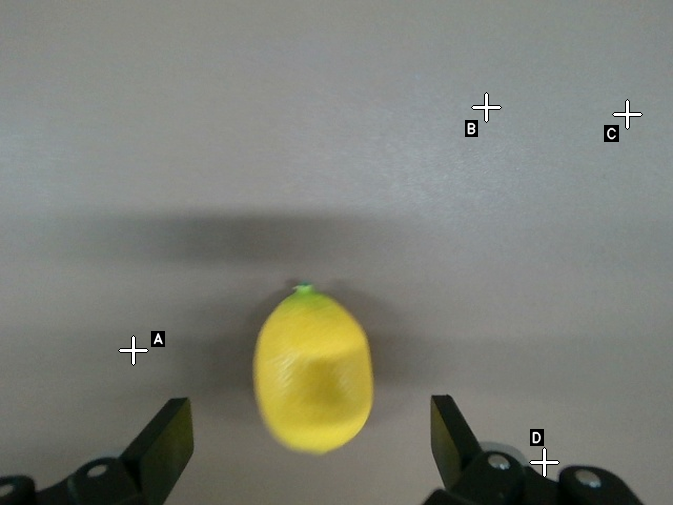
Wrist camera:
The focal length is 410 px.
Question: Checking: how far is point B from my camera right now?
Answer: Maybe 9.3 inches.

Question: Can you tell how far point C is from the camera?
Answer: Point C sits about 9.2 inches away.

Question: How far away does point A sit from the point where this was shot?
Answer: Its depth is about 10.3 inches.

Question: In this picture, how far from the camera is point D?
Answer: It's roughly 10.6 inches from the lens.

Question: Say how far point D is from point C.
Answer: Estimated: 8.8 inches.

